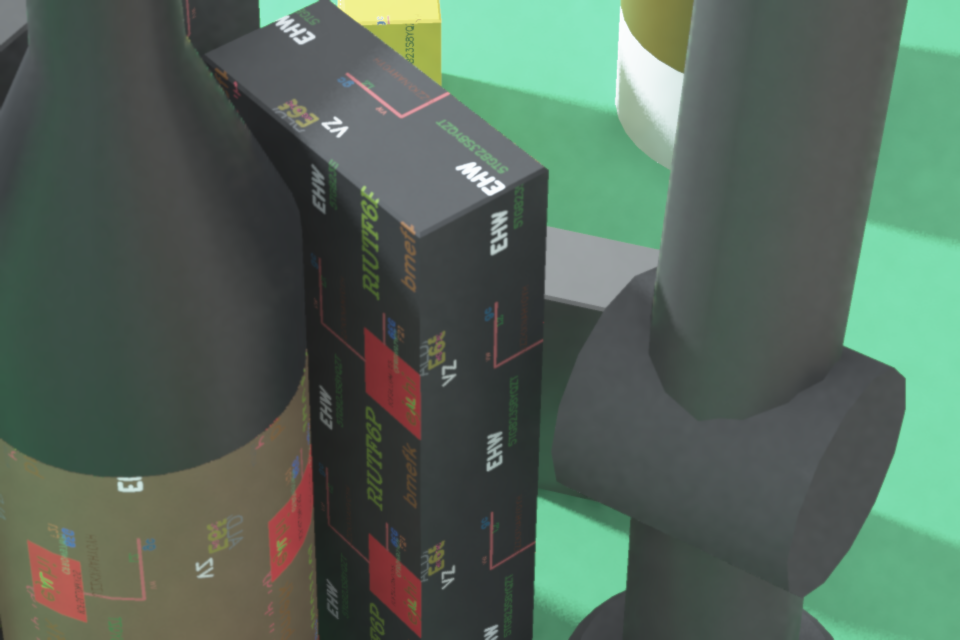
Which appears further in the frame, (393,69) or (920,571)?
(920,571)

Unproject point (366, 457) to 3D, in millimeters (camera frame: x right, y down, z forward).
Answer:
(-27, 33, 715)

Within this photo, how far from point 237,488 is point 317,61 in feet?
0.343

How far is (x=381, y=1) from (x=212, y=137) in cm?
27.9

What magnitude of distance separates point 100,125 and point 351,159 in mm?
81

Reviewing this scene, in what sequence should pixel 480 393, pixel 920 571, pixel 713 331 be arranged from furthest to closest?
pixel 920 571 → pixel 480 393 → pixel 713 331

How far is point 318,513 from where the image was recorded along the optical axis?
75.2 centimetres

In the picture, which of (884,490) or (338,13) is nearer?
(338,13)

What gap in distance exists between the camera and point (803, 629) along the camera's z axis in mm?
763

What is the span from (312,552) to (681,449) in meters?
0.097

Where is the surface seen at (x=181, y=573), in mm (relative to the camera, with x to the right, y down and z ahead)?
(-66, 56, 663)

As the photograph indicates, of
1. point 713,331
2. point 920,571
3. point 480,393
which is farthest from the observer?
point 920,571

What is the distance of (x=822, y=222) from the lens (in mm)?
632

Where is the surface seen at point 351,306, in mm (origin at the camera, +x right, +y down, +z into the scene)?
(-30, -3, 687)

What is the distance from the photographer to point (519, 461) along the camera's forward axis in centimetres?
72.1

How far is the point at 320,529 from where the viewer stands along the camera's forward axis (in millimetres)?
755

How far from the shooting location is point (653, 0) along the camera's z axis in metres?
0.915

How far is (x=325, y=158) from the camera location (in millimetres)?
665

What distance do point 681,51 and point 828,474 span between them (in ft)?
0.919

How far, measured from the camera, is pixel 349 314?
0.689 metres

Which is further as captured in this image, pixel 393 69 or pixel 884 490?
pixel 884 490

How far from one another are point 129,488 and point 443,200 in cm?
9.3

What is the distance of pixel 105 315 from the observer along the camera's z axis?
2.009 ft
